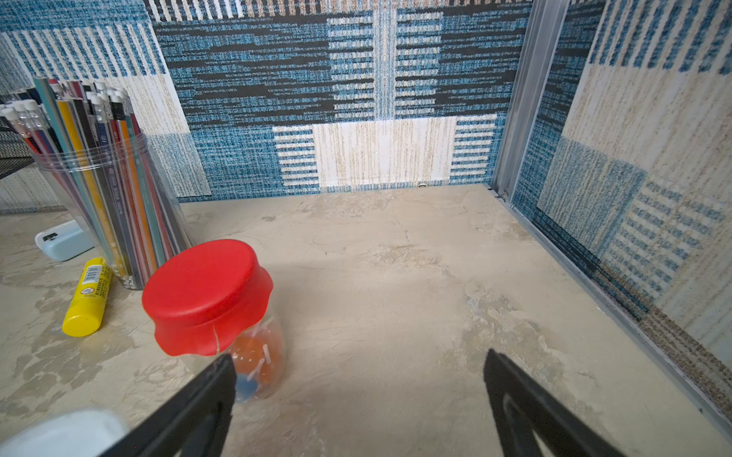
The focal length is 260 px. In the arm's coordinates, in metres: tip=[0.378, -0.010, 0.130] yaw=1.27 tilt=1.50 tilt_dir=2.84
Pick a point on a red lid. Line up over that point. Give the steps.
Red lid: pixel (206, 293)
Going straight down, the gripper lands: below the picture
Error right in the picture ≈ -0.093 m
Error up in the picture ≈ 0.055 m
Picture right, in the arm's axes = (cos(yaw), sin(yaw)) = (cos(1.27), sin(1.27)) = (0.296, 0.955)
Picture up, in the arm's axes = (-sin(yaw), cos(yaw)) = (-0.955, 0.296)
Move = error right × picture right + error up × picture up = -0.093 × (0.296, 0.955) + 0.055 × (-0.955, 0.296) = (-0.080, -0.073) m
Goal = tip + move = (0.378, -0.010) + (-0.080, -0.073) = (0.298, -0.083) m
Length of the move = √((-0.080)² + (-0.073)²) = 0.108 m
Lined up to begin with (within 0.02 m)? 0.108 ≥ 0.02, so no
